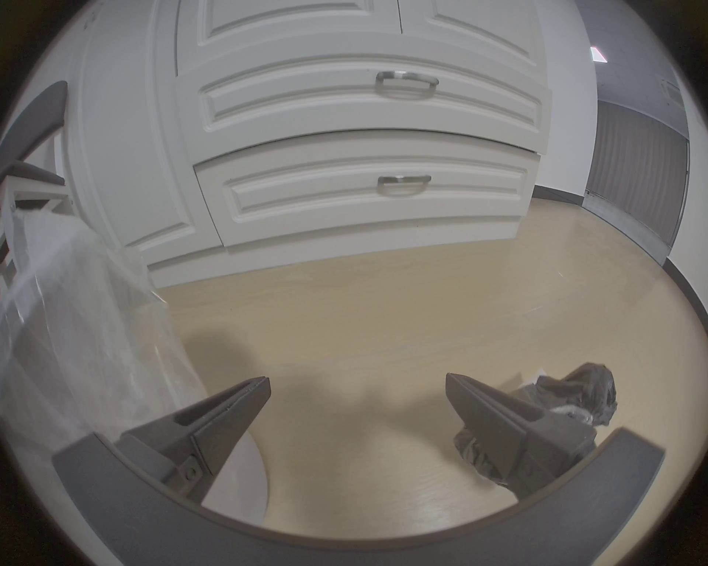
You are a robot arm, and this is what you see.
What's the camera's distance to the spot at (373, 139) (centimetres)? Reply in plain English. 28.5 cm, roughly.
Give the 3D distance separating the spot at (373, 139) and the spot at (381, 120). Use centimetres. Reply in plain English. It's about 3.6 cm.
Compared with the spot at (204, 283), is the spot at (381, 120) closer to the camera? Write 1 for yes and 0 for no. 1
